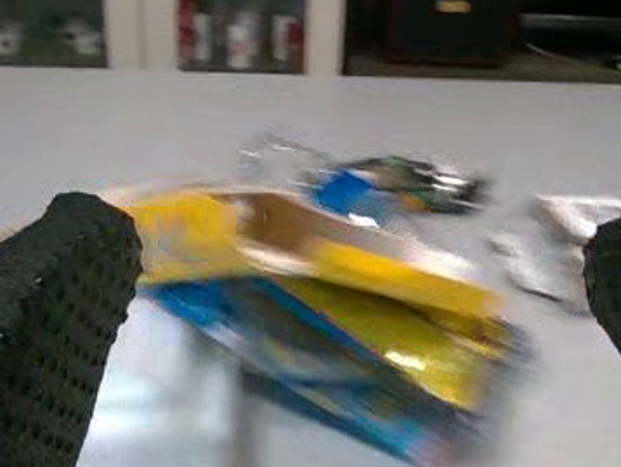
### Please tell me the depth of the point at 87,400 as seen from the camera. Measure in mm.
87

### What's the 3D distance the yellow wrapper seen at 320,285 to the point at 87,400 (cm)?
16.6

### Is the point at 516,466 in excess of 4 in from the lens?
Yes.

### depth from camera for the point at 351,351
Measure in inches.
10.0

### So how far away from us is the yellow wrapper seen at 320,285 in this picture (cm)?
25.1

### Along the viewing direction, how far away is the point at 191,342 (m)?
0.275

